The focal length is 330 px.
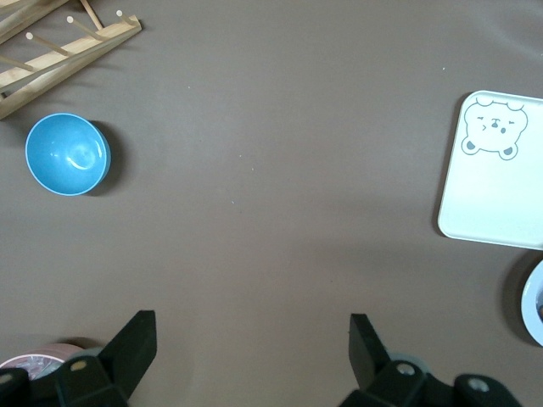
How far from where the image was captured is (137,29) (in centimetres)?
55.4

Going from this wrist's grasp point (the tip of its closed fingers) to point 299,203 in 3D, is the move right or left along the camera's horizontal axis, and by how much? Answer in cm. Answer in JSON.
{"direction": "right", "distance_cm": 5.6}

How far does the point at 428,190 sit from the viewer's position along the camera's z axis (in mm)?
604

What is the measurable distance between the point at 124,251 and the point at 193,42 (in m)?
0.40

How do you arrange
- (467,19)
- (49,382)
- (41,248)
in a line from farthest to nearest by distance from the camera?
(41,248), (467,19), (49,382)

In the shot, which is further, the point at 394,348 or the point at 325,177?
the point at 394,348

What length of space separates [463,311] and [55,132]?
81.6cm

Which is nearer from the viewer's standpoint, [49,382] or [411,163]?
[49,382]

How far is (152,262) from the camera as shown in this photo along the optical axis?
618 millimetres

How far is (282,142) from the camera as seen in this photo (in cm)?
59.1

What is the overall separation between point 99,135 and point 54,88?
142 mm

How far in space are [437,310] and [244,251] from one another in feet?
1.28

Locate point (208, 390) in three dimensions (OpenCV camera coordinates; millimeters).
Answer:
(-132, 366, 652)

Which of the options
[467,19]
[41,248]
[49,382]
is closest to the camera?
[49,382]

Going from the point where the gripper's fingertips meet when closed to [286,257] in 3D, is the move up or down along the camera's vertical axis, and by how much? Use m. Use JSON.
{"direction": "down", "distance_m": 0.032}

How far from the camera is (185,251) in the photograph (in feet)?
2.02

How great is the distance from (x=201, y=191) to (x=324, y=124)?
25.3 centimetres

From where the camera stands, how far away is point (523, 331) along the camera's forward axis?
64.1cm

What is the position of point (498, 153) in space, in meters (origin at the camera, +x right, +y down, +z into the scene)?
(0.408, -0.099, 0.593)

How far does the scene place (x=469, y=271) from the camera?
0.62m

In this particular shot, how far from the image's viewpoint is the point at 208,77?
576mm

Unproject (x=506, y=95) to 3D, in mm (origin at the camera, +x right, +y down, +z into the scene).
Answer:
(413, -199, 578)

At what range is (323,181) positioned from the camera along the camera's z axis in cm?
60.0

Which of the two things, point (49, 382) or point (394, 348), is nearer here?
point (49, 382)

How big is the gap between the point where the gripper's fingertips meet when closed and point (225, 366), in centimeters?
55.1

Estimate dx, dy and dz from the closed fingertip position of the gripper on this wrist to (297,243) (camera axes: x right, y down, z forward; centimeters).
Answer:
(5.3, 0.6, 45.1)

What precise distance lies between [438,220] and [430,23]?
1.140 ft
